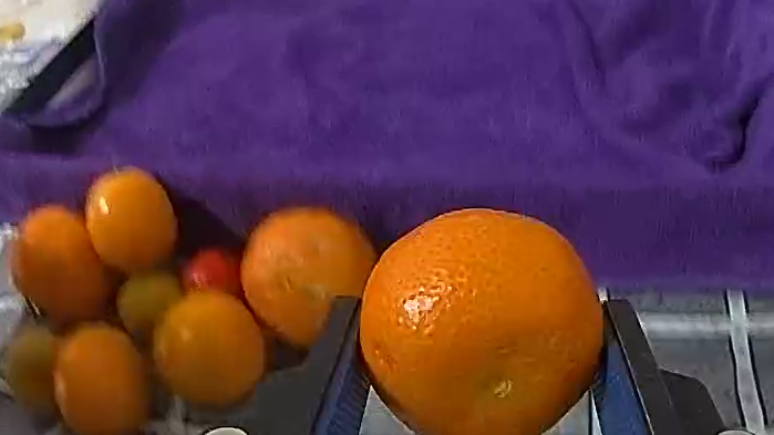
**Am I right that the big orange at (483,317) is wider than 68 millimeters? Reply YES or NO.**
NO

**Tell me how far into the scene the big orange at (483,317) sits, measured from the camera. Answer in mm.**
96 millimeters

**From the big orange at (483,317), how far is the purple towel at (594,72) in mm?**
195 millimeters

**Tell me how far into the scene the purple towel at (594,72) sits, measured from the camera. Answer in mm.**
277 millimeters

